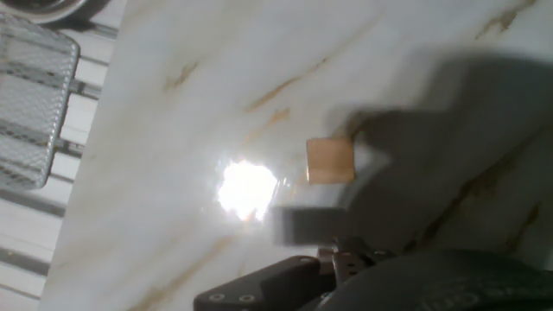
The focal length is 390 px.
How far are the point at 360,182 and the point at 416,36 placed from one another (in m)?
0.114

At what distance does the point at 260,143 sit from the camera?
287 millimetres

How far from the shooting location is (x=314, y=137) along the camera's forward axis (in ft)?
0.939

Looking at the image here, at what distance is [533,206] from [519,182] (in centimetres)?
1.9

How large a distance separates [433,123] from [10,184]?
316 mm

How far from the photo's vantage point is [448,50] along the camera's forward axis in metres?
0.285

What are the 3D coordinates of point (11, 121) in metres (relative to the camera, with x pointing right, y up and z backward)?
(-0.203, 0.027, -0.294)

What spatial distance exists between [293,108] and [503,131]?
0.152 meters

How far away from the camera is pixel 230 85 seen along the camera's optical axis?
28.9cm

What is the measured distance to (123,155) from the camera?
291 mm

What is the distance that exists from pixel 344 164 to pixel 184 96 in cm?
12.8

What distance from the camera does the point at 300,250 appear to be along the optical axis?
0.285 meters

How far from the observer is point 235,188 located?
0.943 feet

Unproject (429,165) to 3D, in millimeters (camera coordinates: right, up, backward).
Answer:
(107, -6, -283)

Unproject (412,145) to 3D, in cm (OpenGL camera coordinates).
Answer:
(9.5, 0.8, -28.4)

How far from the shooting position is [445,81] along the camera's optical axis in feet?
0.933

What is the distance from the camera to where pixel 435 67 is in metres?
0.285

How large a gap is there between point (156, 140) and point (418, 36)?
0.206m
